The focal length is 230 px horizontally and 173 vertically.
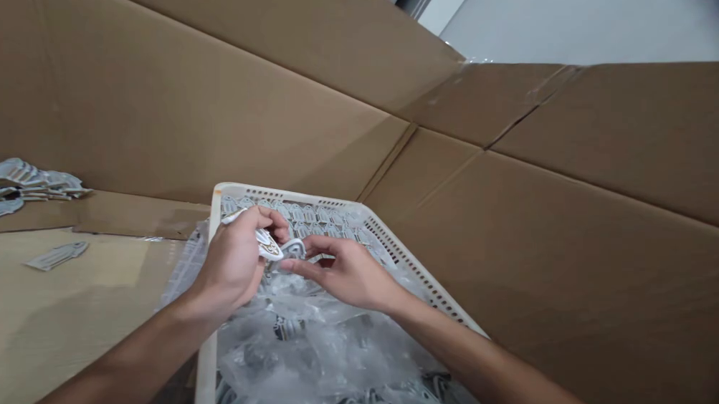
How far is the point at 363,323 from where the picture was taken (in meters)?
0.351

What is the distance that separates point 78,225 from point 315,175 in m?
0.545

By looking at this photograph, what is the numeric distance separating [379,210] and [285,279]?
460 mm

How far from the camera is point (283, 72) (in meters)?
0.603

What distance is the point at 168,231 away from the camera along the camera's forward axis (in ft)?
1.322

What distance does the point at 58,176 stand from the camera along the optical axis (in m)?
0.338

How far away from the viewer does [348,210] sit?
26.00 inches

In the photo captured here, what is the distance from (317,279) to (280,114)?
1.935 ft

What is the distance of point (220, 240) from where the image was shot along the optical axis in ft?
0.525

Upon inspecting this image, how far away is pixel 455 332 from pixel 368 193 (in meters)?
0.552

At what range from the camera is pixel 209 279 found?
143 mm

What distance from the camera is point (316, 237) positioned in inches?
10.00

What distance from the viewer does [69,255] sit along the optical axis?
26.0 cm

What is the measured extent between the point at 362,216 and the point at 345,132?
30.8 centimetres

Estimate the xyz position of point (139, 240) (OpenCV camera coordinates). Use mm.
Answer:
(-424, 97, 351)

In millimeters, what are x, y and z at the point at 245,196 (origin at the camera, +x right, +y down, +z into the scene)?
(-266, -18, 494)

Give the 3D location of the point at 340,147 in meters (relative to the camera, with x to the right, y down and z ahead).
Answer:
(-0.057, -0.196, 0.661)

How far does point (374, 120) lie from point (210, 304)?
666 mm
